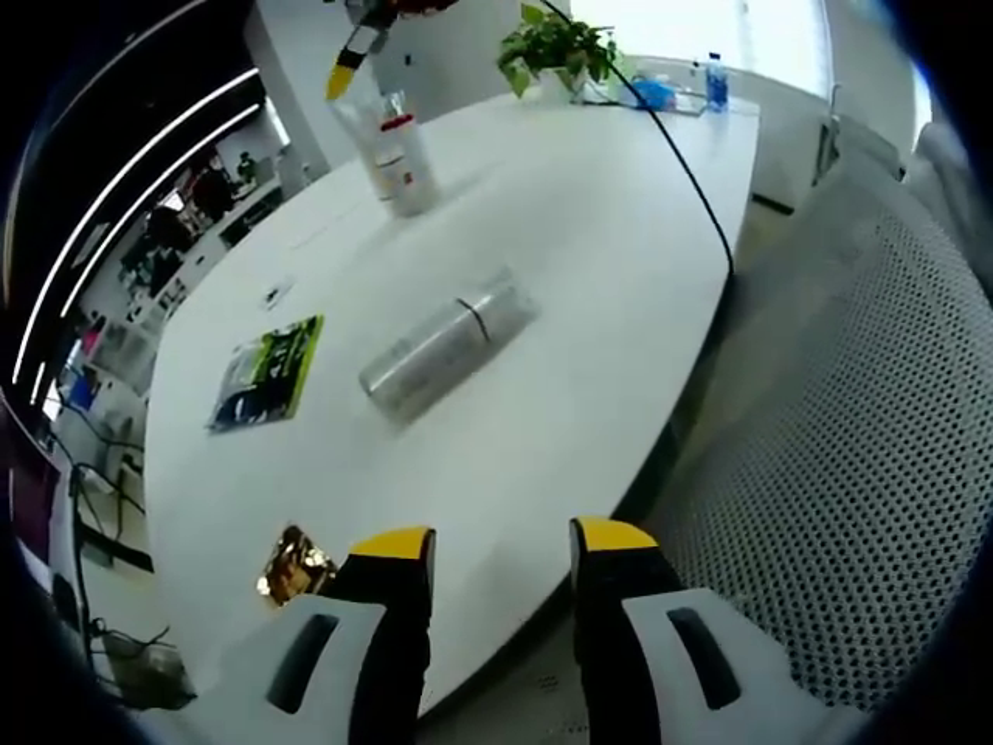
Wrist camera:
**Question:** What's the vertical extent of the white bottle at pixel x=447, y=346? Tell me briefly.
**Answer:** It stands 1.2 inches high.

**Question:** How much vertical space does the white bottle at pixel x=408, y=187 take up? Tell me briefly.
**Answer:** Its top is 4.5 inches up.

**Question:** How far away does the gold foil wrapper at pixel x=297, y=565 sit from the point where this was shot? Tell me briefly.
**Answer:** The camera is 5.9 inches from the gold foil wrapper at pixel x=297, y=565.

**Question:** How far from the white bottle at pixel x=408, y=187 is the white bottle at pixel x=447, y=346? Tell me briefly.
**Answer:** Around 10.5 inches, point to point.

